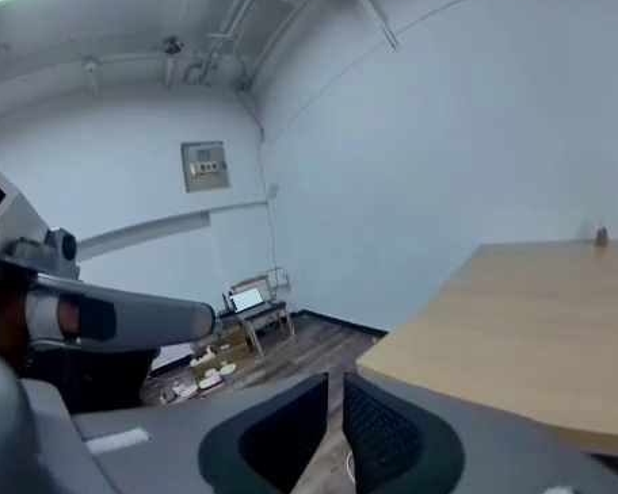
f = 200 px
**Depth comparison between point [334, 422] and point [237, 233]: which is farther?
(1) point [334, 422]
(2) point [237, 233]**
(2) point [237, 233]

**Depth comparison between point [309, 117] and point [187, 207]: which is farther?
(1) point [309, 117]
(2) point [187, 207]**
(2) point [187, 207]

**What depth would a depth sensor at the camera report for point [297, 131]?
(1) 1.9 ft
(2) 3.4 ft
(3) 6.1 ft**
(3) 6.1 ft

**Depth estimate for point [289, 340], please.
(1) 10.5 ft
(2) 6.3 ft**
(2) 6.3 ft

**If you stretched a string from point [289, 340] straight to point [237, 233], how long would it be?
(1) 2.4 ft
(2) 4.2 ft
(3) 7.5 ft**
(2) 4.2 ft

